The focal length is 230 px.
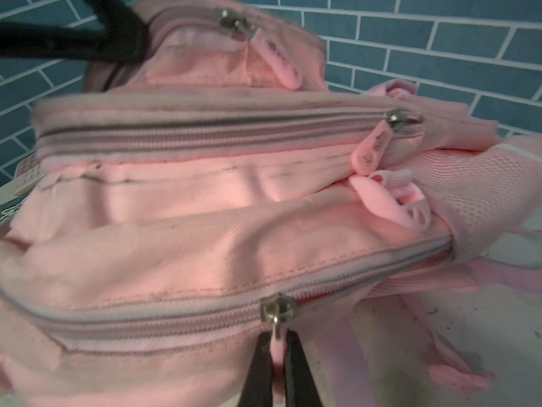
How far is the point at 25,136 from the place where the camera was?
1.773 feet

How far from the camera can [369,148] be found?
117 mm

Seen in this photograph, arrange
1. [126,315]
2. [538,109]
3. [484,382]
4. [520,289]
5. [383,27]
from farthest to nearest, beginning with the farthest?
1. [383,27]
2. [538,109]
3. [520,289]
4. [484,382]
5. [126,315]

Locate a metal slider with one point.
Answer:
[277, 311]

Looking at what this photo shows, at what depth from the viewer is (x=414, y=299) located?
233 mm

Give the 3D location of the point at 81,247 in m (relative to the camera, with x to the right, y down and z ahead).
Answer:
(-0.068, 0.015, 0.083)

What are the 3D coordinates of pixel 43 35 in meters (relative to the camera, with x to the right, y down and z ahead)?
(-0.072, -0.049, 0.076)

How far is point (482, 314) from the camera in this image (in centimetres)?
21.7

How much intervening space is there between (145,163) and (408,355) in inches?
10.16

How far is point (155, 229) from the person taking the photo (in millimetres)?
84

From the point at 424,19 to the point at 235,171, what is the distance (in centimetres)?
43.7

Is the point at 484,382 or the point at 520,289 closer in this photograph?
the point at 484,382

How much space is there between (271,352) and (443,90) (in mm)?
489

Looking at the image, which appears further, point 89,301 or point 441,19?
point 441,19

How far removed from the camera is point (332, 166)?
11.5 centimetres

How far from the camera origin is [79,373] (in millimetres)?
86

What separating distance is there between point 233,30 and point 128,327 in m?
0.12

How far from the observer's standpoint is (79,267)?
0.08m
